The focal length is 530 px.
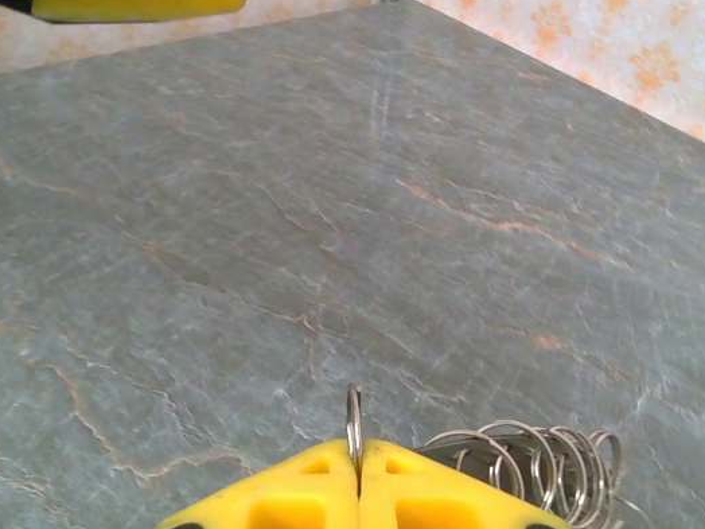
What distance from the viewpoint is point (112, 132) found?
47.0cm

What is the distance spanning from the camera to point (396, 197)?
42.3 centimetres

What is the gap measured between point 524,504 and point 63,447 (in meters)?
0.261

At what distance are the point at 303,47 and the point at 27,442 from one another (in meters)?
0.515

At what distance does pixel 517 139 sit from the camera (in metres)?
0.501

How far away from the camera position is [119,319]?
0.320 metres

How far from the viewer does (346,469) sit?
3.10 inches

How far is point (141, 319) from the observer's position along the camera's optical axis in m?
0.321

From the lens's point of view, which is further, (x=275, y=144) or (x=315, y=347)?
(x=275, y=144)

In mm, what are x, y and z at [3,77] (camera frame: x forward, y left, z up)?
(534, 352, 189)

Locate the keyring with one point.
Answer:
(354, 416)

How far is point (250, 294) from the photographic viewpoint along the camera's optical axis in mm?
340

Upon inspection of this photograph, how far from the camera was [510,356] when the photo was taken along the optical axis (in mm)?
315

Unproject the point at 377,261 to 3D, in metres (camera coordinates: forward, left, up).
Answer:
(0.368, -0.017, 0.002)

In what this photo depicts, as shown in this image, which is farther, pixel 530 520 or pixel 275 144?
pixel 275 144

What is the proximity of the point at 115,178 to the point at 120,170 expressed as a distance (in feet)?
0.041

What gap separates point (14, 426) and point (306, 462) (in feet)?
0.832

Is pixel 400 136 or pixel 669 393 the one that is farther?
pixel 400 136
